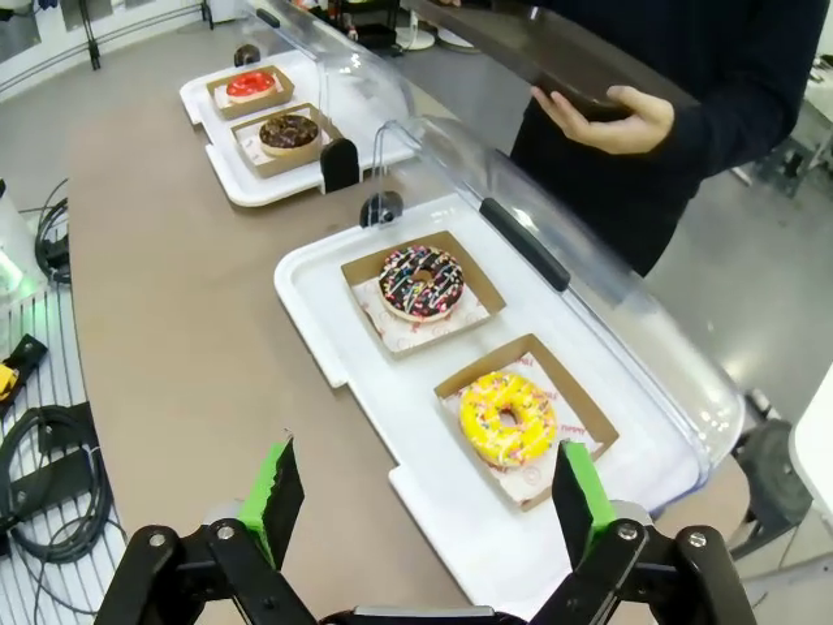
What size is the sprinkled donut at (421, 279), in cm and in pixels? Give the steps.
Real span ≈ 9.2 cm
Edge pixels: (379, 283), (464, 283)
Span in pixels = 464 - 379 = 85 px
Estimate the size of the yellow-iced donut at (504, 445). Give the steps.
Real span ≈ 9.1 cm
Edge pixels: (479, 379), (536, 457)
Span in pixels = √((536 - 479)² + (457 - 379)²) = 97 px
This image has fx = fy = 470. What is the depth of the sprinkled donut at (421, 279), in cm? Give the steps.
Distance from the camera = focal length · real span / span in pixels = 470 · 9.2 / 85 = 50.9 cm
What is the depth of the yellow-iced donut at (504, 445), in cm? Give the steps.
Distance from the camera = focal length · real span / span in pixels = 470 · 9.1 / 97 = 44.1 cm
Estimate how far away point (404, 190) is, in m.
0.582
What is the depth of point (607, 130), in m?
0.390
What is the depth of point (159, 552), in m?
0.081
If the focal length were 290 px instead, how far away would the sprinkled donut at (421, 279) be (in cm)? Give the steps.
Distance from the camera = focal length · real span / span in pixels = 290 · 9.2 / 85 = 31.4 cm
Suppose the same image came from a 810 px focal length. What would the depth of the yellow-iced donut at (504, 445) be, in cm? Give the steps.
Distance from the camera = focal length · real span / span in pixels = 810 · 9.1 / 97 = 76.0 cm
